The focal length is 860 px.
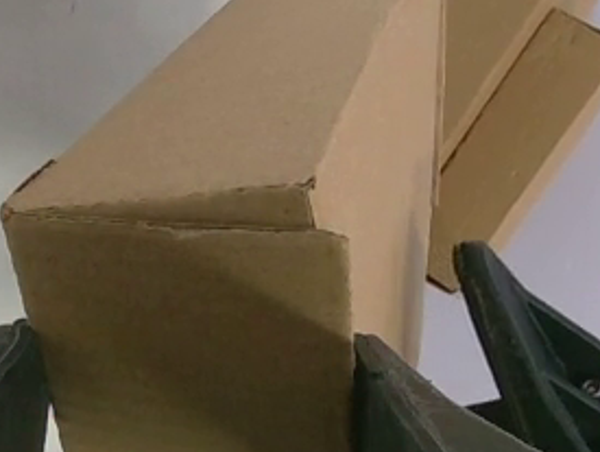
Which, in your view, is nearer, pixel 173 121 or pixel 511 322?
pixel 173 121

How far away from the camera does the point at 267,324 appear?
0.415ft

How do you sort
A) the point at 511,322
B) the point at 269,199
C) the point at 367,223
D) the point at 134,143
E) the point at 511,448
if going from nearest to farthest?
1. the point at 511,448
2. the point at 269,199
3. the point at 134,143
4. the point at 367,223
5. the point at 511,322

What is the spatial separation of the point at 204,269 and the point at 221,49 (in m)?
0.07

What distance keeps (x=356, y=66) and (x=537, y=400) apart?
0.10 metres

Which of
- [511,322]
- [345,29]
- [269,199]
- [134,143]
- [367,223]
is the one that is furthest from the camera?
[511,322]

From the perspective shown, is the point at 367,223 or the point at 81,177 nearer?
the point at 81,177

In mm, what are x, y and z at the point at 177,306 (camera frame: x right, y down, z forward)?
(-19, 12, 128)

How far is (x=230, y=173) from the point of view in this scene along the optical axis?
0.408 ft

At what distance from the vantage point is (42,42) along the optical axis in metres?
0.26

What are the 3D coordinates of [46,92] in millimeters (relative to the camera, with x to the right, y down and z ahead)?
(-83, -44, 273)

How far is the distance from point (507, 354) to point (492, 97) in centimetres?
34.8

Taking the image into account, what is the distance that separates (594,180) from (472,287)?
24.56 inches

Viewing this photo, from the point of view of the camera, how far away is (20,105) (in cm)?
26.6

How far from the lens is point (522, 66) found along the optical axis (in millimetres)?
538

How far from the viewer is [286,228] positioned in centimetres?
12.0

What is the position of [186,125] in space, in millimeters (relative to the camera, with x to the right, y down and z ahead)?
(-20, -17, 145)

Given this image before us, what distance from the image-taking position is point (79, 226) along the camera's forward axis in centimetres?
12.3

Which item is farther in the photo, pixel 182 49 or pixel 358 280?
pixel 182 49

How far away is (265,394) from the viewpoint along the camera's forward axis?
133 mm

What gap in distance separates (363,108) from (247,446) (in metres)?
0.06

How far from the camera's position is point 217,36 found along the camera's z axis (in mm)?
190
